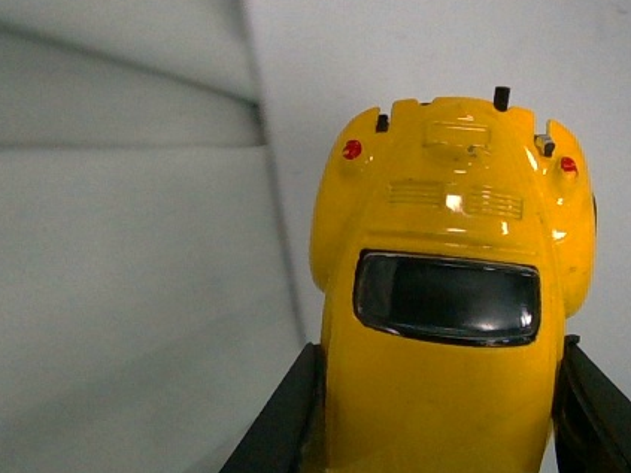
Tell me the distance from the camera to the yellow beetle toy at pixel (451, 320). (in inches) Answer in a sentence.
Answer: Along the camera's viewing axis, the yellow beetle toy at pixel (451, 320) is 3.2 inches out.
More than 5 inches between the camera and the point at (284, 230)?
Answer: Yes.
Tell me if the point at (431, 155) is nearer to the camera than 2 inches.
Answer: No.
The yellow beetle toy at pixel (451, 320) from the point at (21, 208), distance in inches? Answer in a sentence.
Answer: The vector from the yellow beetle toy at pixel (451, 320) to the point at (21, 208) has a length of 5.7 inches.
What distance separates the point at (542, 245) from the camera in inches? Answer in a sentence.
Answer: From the viewpoint of this photo, the point at (542, 245) is 3.2 inches away.
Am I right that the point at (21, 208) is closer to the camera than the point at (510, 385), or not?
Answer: No.
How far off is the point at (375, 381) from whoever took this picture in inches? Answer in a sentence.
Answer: From the lens, the point at (375, 381) is about 3.3 inches away.
